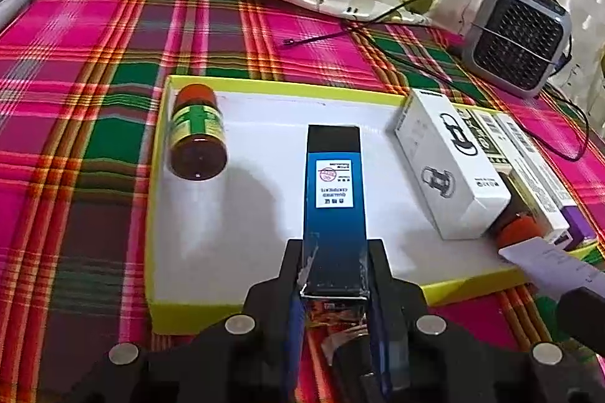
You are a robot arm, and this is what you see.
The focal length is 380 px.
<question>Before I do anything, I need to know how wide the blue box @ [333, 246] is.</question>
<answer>1.6 cm.</answer>
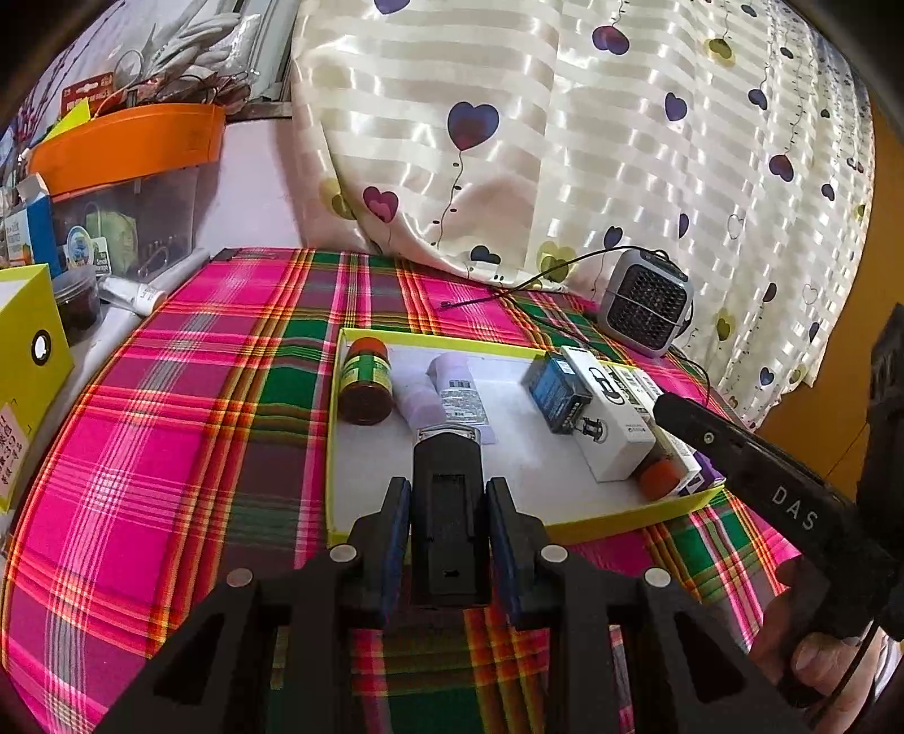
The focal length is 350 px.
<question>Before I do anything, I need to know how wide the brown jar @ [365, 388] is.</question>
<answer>2.9 cm.</answer>
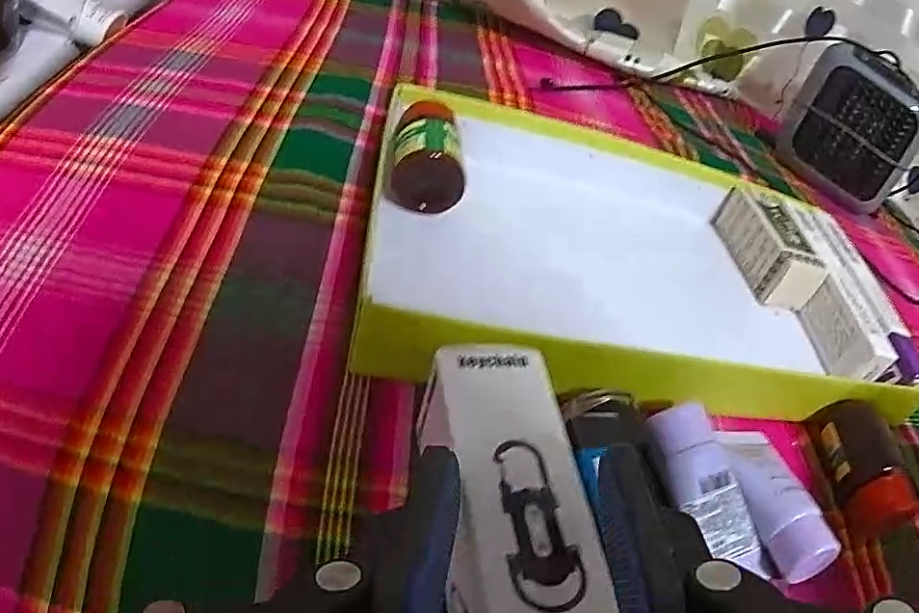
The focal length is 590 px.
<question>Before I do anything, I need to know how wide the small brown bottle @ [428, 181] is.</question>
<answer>3.1 cm.</answer>
